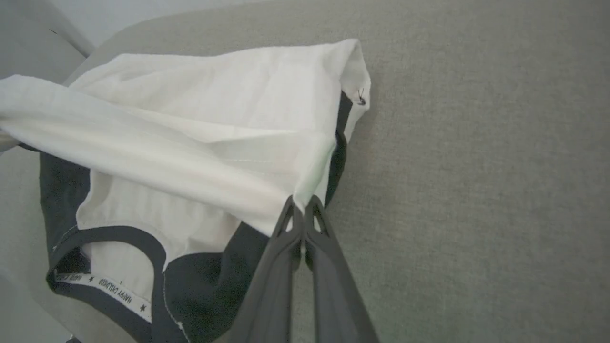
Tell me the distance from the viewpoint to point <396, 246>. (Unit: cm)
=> Roughly 14.0 cm.
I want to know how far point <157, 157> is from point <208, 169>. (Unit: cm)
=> About 4.2 cm.
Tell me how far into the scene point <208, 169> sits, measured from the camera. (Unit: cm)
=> Roughly 14.6 cm from the viewpoint.
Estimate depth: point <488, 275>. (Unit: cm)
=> I'd say 12.2 cm.
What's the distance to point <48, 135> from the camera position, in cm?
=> Looks like 18.3 cm.
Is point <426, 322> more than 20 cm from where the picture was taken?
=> no
